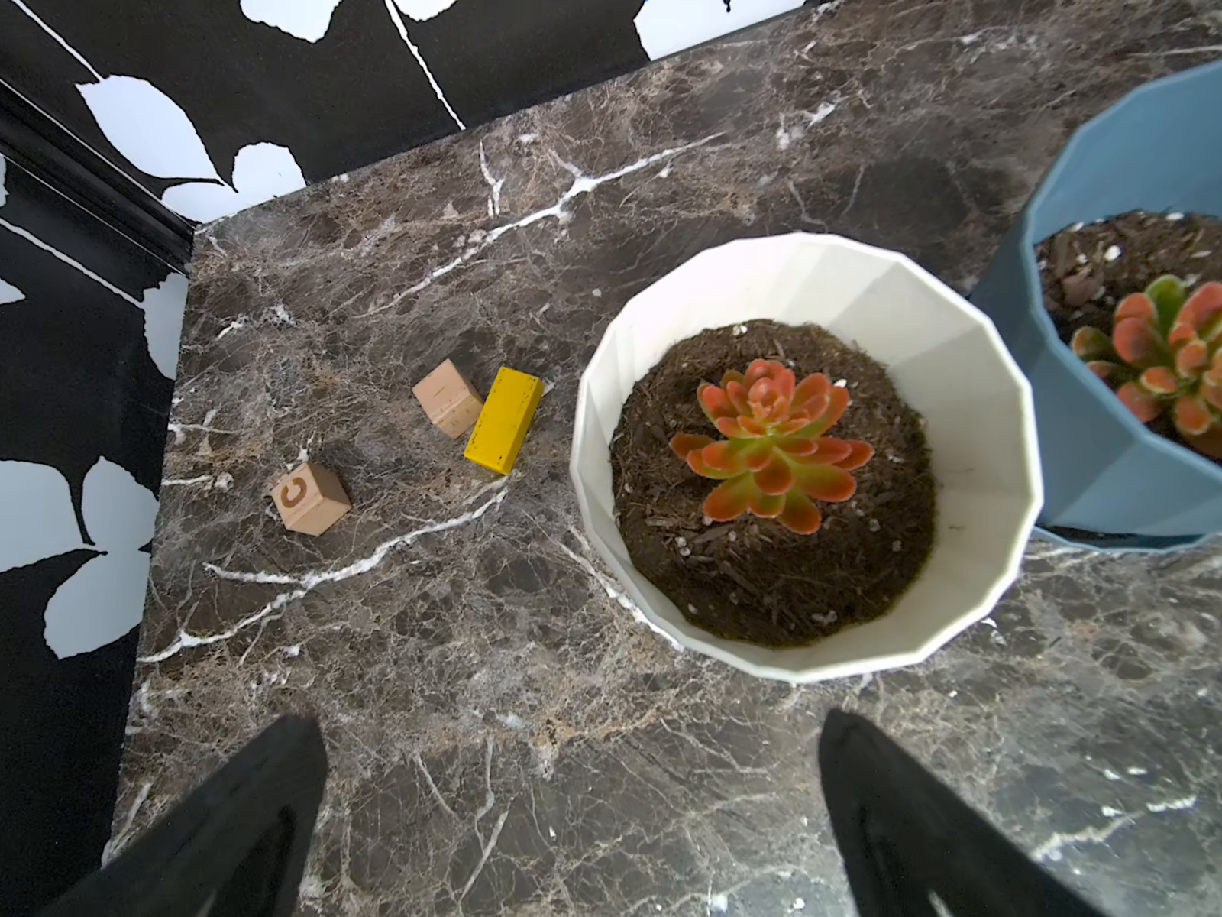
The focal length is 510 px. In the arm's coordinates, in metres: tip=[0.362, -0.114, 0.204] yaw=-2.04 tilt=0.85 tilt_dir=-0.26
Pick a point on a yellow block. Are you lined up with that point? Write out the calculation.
Yellow block: pixel (507, 415)
Where the gripper would land if it went straight down: (654, 679)
Error right in the picture ≈ -0.080 m
Error up in the picture ≈ 0.140 m
Picture right, in the arm's axes = (cos(yaw), sin(yaw)) = (cos(-2.04), sin(-2.04)) = (-0.452, -0.892)
Picture up, in the arm's axes = (-sin(yaw), cos(yaw)) = (0.892, -0.452)
Move = error right × picture right + error up × picture up = -0.080 × (-0.452, -0.892) + 0.140 × (0.892, -0.452) = (0.161, 0.008) m
Goal = tip + move = (0.362, -0.114) + (0.161, 0.008) = (0.523, -0.106) m
Distance to move = √(0.161² + 0.008²) = 0.161 m
Lined up (within 0.02 m)? 0.161 ≥ 0.02, so no
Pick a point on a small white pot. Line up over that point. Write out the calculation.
Small white pot: pixel (828, 281)
Where the gripper would land if it went straight down: (654, 679)
Error right in the picture ≈ 0.082 m
Error up in the picture ≈ 0.133 m
Picture right, in the arm's axes = (cos(yaw), sin(yaw)) = (cos(-2.04), sin(-2.04)) = (-0.452, -0.892)
Picture up, in the arm's axes = (-sin(yaw), cos(yaw)) = (0.892, -0.452)
Move = error right × picture right + error up × picture up = 0.082 × (-0.452, -0.892) + 0.133 × (0.892, -0.452) = (0.082, -0.133) m
Goal = tip + move = (0.362, -0.114) + (0.082, -0.133) = (0.444, -0.247) m
Distance to move = √(0.082² + (-0.133)²) = 0.156 m
Lined up already (within 0.02 m)? 0.156 ≥ 0.02, so no
